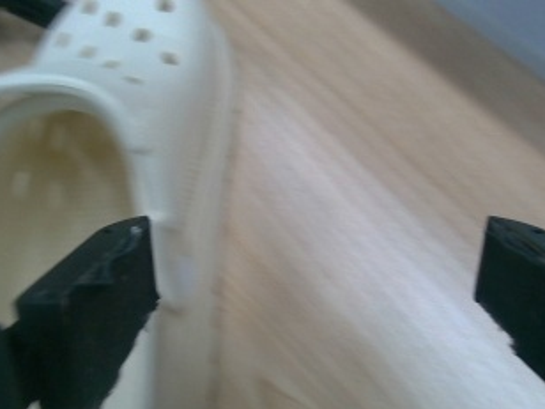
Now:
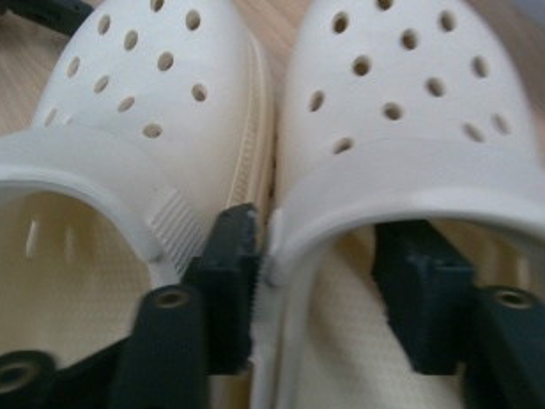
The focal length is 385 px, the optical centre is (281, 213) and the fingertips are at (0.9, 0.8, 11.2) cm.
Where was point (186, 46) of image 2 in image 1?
[160, 25]
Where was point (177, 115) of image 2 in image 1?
[154, 73]
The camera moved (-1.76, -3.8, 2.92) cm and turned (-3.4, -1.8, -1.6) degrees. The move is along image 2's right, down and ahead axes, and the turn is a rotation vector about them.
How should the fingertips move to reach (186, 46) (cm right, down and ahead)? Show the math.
Same point in image 1: (160, 25)
Lens distortion: small
With the camera's turn undone = (160, 25) rotated by (3.4, 1.8, 1.6) degrees = (175, -6)
Shift in y = -6 - 46 = -52 px
Pixels from centre = -6 - 213 = -219 px
Depth = (focal length * move down - pixels from centre * move ahead) / shift = (385 * (-3.8) - (-219) * 2.92) / (-52) = (-1463 - (-639.48)) / (-52) = -823.52 / (-52) = 15.8 cm
Right of the camera = (x - centre x) * depth / focal length = (186 - 281) * 15.8 / 385 = -3.9 cm
Down from the camera = (y - centre y) * depth / focal length = (46 - 213) * 15.8 / 385 = -6.9 cm
Offset = (right, down, depth) - fingertips = (-3.9, -6.9, 15.8) - (0.9, 0.8, 11.2) = (-4.8, -7.7, 4.6) cm
Is that point where the fingertips would close? no
